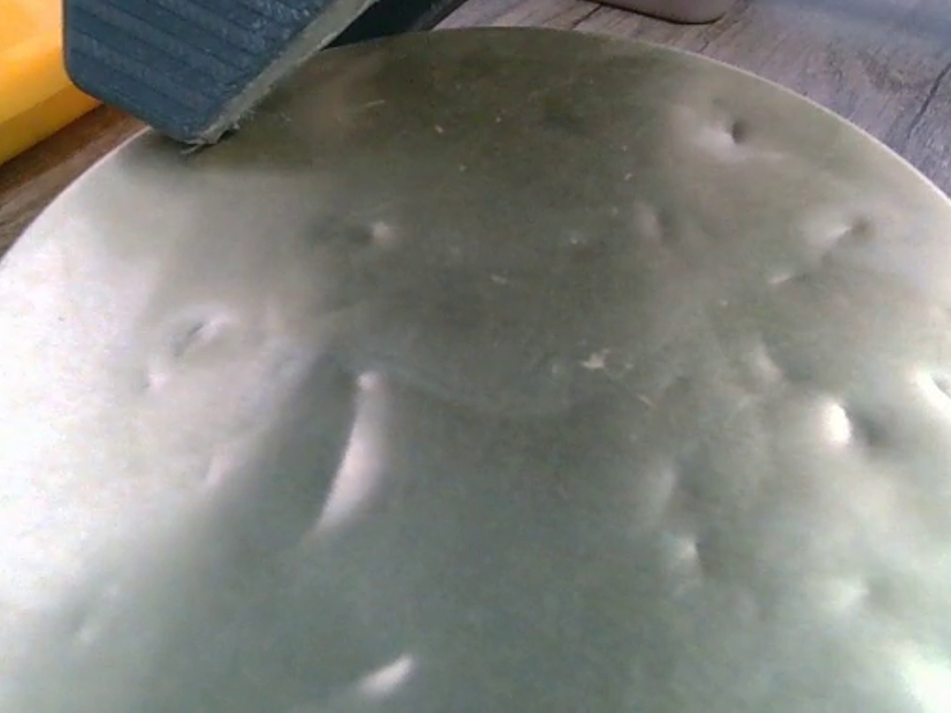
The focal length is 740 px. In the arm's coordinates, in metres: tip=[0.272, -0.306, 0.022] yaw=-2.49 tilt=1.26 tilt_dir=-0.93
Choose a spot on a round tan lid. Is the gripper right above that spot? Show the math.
Round tan lid: at (551, 371)
Where the gripper would land: (494, 535)
Error right in the image ≈ 0.001 m
Error up in the image ≈ -0.016 m, ignoring height (the point only appears above the landing spot because of the viewpoint)
Image right, in the arm's axes = (cos(yaw), sin(yaw)) = (cos(-2.49), sin(-2.49)) = (-0.795, -0.606)
Image up, in the arm's axes = (-sin(yaw), cos(yaw)) = (0.606, -0.795)
Move = error right × image right + error up × image up = 0.001 × (-0.795, -0.606) + (-0.016) × (0.606, -0.795) = (-0.010, 0.012) m
Target = tip + move = (0.272, -0.306) + (-0.010, 0.012) = (0.262, -0.294) m
Distance to move = √((-0.010)² + 0.012²) = 0.016 m
Lined up (within 0.02 m)? 0.016 < 0.02, so yes
